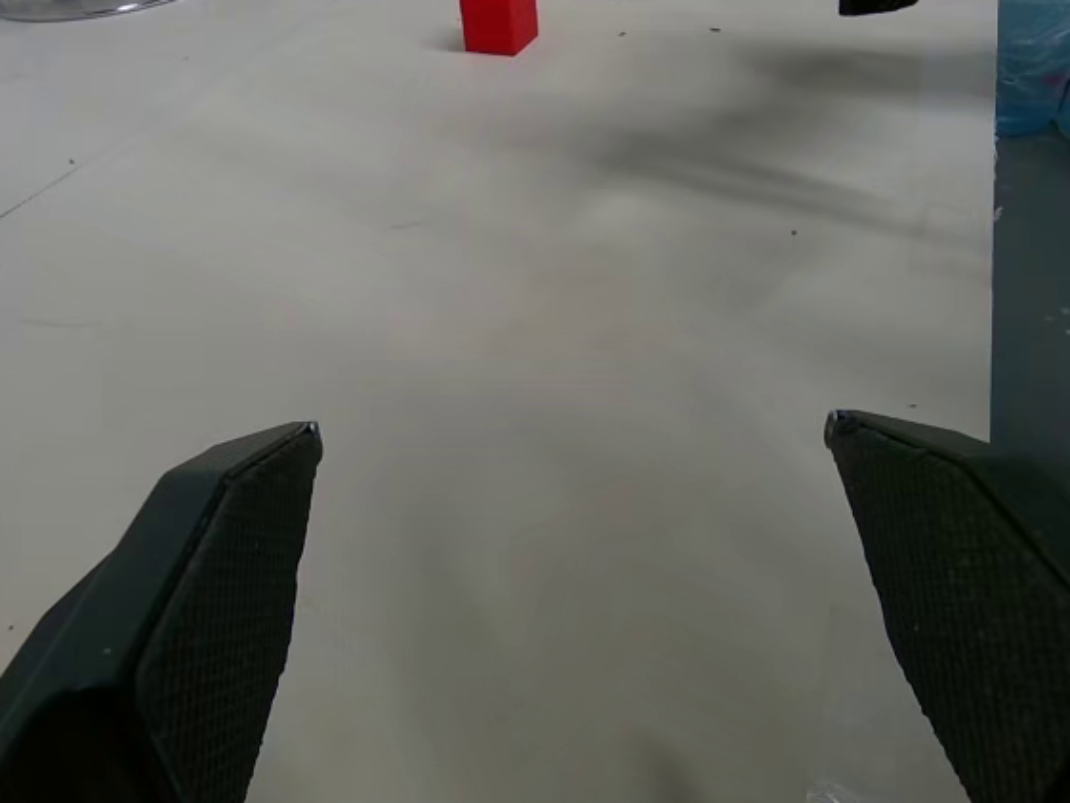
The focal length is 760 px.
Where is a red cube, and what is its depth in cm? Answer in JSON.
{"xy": [498, 10], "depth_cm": 38.2}
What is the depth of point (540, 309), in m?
0.248
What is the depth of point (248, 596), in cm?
7.5
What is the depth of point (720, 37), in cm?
38.9
